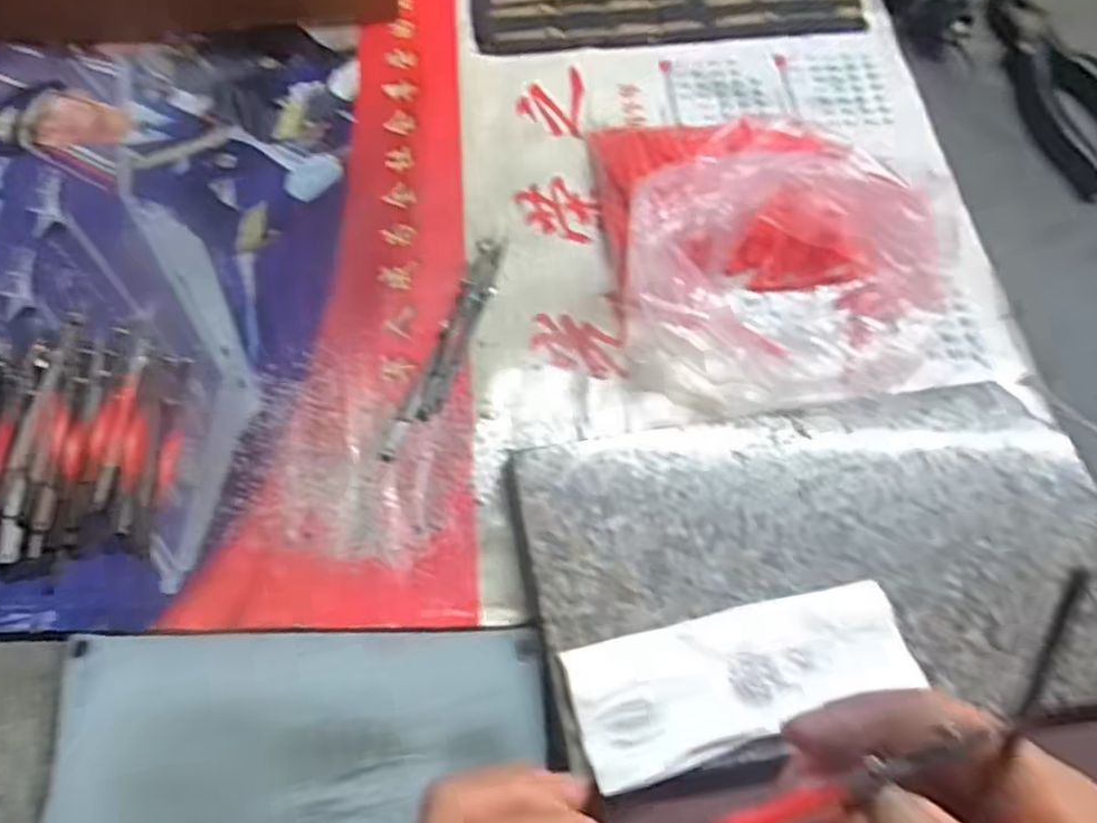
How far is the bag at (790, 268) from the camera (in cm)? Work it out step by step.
Endpoints: (606, 254), (949, 254)
True size ≈ 16.9 cm
Size in the image = 949 − 606 = 343 px
Focal length ≈ 760 px
Distance from the camera = focal length × true size / size in the image = 760 × 16.9 / 343 = 37.4 cm
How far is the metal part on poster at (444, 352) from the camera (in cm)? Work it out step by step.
Endpoints: (500, 239), (391, 461)
True size ≈ 12.6 cm
Size in the image = √((500 − 391)² + (461 − 239)²) = 247 px
Distance from the camera = focal length × true size / size in the image = 760 × 12.6 / 247 = 38.8 cm
